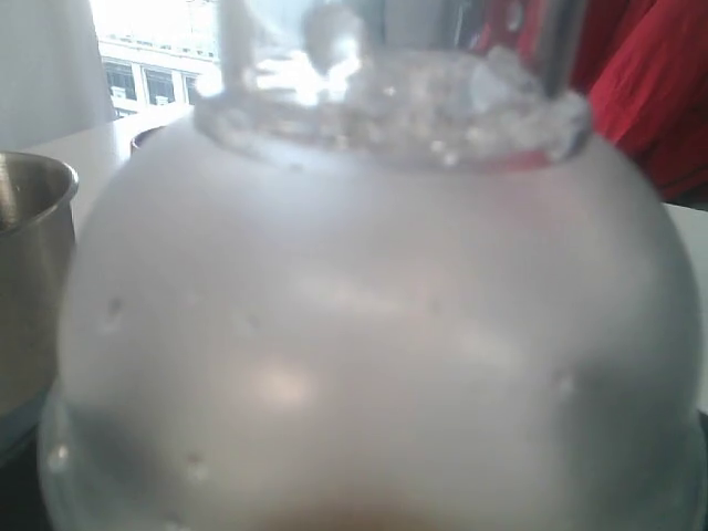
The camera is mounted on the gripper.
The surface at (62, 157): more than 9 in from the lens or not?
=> yes
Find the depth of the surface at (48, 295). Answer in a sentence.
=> I'd estimate 8.1 in.
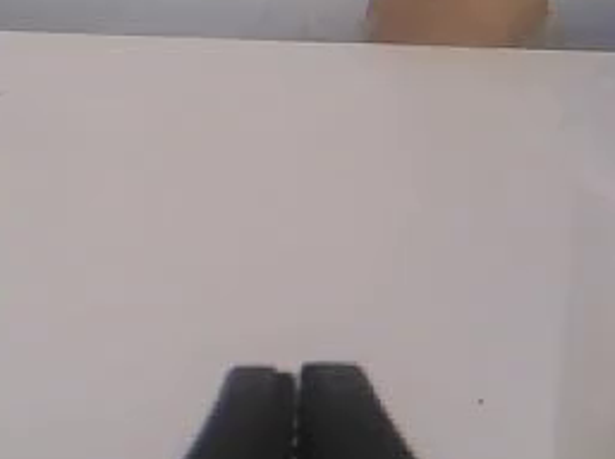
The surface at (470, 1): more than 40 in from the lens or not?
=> no
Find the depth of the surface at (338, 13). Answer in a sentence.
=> I'd estimate 29.3 in.
